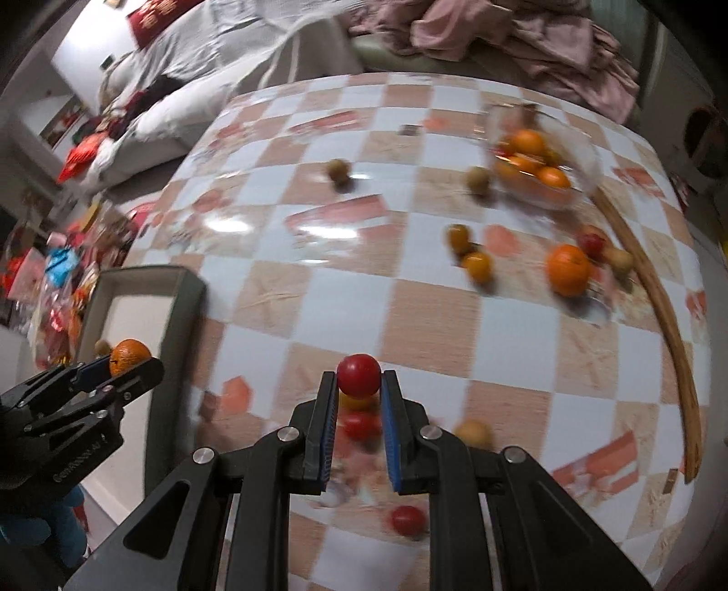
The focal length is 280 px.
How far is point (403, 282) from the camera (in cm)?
20.6
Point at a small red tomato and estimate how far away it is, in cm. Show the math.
Position in the image: (357, 372)
Edge pixels: (336, 376), (381, 376)
Size in the image = 381 - 336 = 45 px
Real size ≈ 1.9 cm
Distance = focal length × real size / size in the image = 280 × 1.9 / 45 = 11.8 cm
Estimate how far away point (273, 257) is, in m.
0.240
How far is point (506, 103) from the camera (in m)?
0.259
